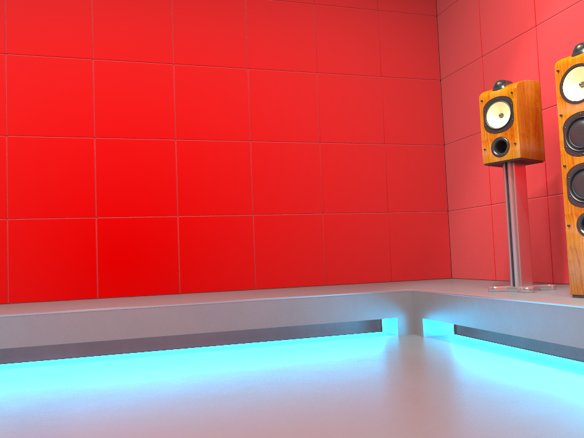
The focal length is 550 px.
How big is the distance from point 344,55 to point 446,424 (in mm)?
3025

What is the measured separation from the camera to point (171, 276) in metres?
3.48

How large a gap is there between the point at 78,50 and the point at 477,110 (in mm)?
2649

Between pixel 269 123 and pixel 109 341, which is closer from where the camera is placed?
pixel 109 341

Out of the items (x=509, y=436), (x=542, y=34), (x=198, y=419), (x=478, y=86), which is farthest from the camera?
(x=478, y=86)

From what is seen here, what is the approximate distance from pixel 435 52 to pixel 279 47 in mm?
1245

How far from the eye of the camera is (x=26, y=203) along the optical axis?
3.26m

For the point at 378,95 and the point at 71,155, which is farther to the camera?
the point at 378,95

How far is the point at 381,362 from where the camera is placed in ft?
7.66

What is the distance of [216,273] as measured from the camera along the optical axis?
3.56 metres

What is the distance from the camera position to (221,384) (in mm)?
2042

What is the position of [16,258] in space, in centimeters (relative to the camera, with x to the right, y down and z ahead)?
(-164, 24, 322)

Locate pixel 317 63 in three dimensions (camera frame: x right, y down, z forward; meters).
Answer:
(0.18, -1.10, 3.89)

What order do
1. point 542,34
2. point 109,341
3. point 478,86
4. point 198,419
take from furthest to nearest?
point 478,86, point 542,34, point 109,341, point 198,419

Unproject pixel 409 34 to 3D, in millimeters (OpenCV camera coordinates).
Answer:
(879, -1382, 4132)

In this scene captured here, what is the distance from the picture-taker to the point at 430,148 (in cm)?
411

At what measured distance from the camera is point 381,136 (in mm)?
3997

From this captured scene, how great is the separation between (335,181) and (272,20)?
3.94ft

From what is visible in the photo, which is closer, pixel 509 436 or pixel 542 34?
pixel 509 436

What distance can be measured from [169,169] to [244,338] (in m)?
1.23

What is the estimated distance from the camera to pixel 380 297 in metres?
3.03

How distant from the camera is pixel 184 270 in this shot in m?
3.51

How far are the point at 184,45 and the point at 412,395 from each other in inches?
108
